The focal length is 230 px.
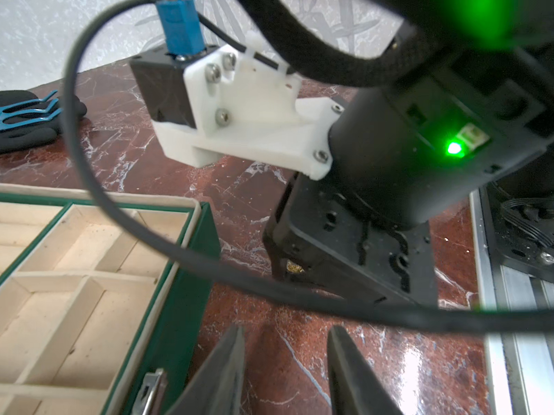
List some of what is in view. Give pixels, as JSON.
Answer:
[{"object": "black cable", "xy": [71, 107]}]

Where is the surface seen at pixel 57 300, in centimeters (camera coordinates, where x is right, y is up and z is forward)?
(-12.6, -5.0, 13.9)

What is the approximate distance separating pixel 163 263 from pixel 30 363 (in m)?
0.069

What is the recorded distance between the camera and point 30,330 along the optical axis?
130 millimetres

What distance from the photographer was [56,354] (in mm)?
116

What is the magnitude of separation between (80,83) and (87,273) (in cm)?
48.9

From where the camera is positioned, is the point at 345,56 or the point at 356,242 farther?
the point at 356,242

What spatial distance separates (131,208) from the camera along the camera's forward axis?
16.7 cm

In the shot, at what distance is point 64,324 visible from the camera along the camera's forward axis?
0.120m

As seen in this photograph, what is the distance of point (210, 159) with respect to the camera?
0.117 m

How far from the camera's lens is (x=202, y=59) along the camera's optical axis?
0.094 m

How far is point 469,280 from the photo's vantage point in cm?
19.5

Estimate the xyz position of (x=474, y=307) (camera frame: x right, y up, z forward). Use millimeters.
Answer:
(157, -74, 180)

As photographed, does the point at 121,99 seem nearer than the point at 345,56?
No

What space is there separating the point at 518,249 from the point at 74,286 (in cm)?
34.1

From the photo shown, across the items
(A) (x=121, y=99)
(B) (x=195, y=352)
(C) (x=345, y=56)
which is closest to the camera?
(C) (x=345, y=56)

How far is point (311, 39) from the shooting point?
0.064m

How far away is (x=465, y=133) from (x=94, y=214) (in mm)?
215
